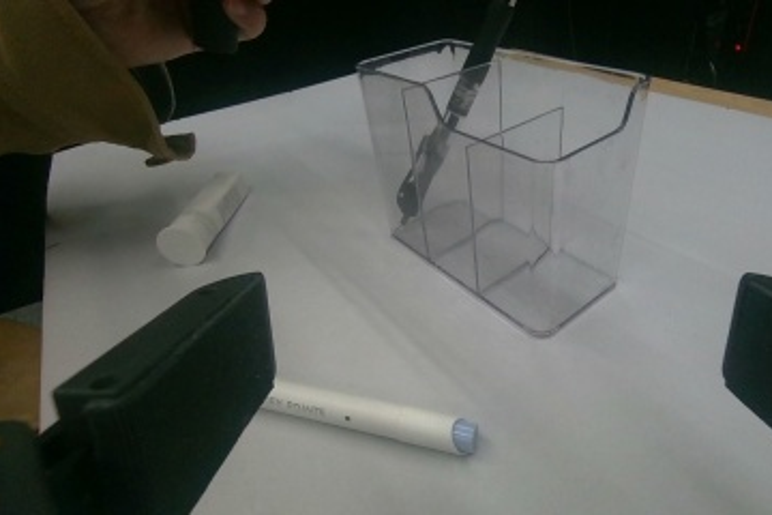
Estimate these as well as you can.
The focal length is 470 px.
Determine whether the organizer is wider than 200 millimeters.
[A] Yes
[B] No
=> [B] No
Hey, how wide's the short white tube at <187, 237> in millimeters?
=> 26 millimeters
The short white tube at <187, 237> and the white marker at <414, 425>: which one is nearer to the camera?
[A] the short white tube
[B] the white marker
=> [B] the white marker
